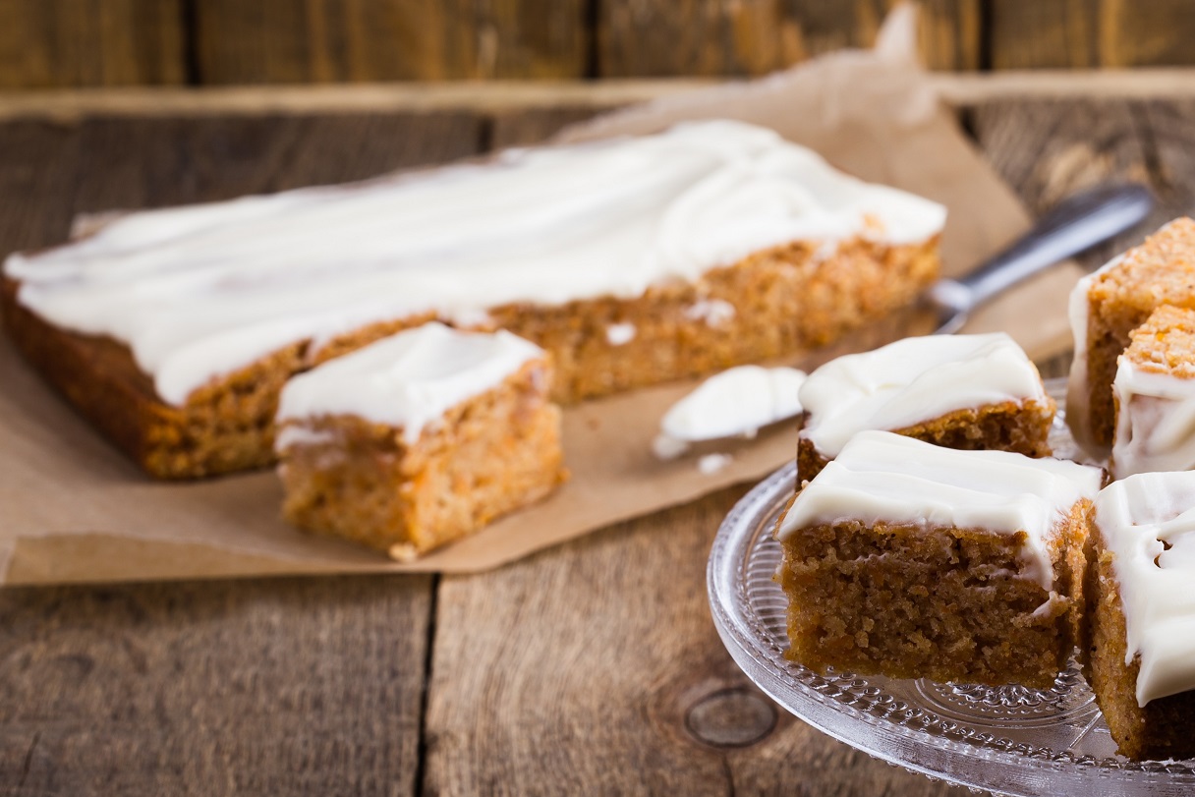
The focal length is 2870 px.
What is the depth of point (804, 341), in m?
1.003
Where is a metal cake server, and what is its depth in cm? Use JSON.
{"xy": [945, 298], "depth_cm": 100.1}
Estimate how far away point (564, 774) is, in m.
0.778
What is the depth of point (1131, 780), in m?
0.644
